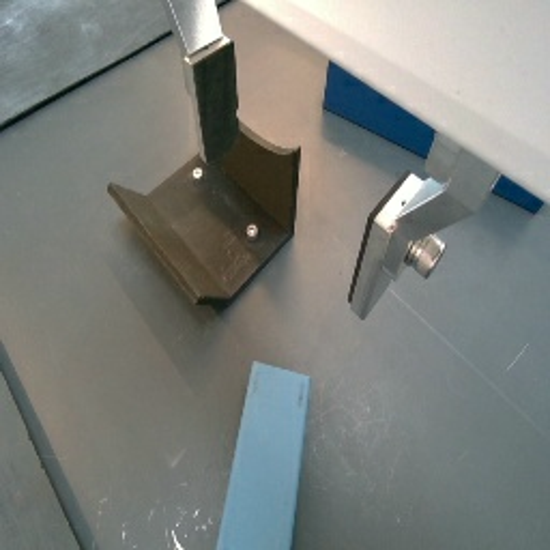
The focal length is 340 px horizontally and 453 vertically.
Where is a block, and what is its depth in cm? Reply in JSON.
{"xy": [263, 493], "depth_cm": 19.0}
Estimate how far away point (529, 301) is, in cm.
27.6
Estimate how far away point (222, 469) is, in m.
0.22
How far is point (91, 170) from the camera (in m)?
0.34
